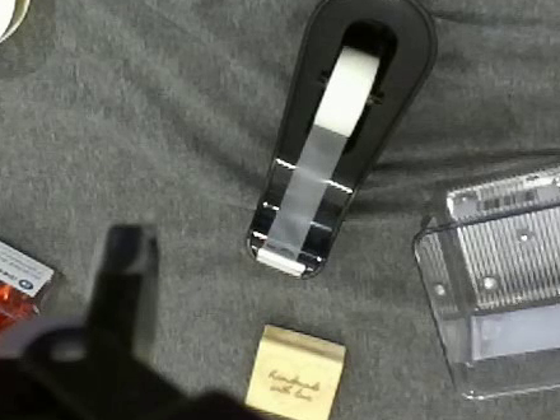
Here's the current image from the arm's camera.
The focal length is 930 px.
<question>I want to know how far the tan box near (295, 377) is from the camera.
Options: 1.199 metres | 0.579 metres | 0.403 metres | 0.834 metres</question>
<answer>0.579 metres</answer>
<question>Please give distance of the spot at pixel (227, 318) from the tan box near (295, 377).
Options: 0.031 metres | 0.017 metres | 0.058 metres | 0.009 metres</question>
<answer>0.058 metres</answer>
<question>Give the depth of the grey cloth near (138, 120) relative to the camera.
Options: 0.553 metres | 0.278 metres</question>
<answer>0.553 metres</answer>
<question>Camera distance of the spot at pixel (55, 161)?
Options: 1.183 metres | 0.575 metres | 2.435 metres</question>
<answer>0.575 metres</answer>
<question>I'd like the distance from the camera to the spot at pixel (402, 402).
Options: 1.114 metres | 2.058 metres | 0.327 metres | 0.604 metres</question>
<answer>0.604 metres</answer>
